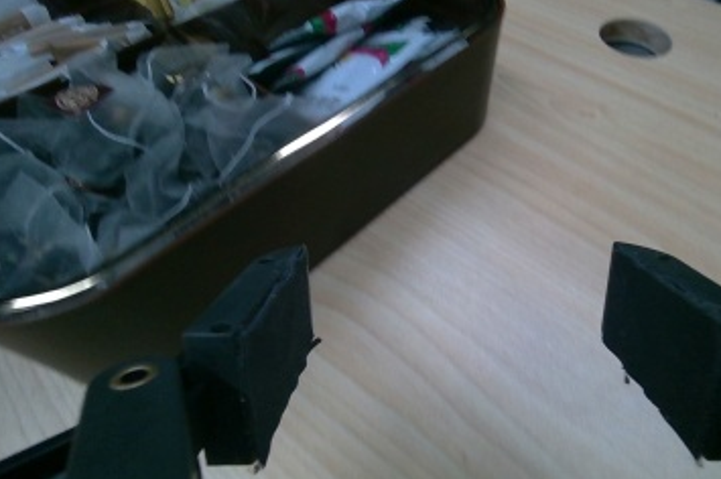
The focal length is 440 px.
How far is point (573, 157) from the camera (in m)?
0.244
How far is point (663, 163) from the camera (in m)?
0.242
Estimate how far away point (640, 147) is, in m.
0.248
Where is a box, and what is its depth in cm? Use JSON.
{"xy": [114, 317], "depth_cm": 13.0}
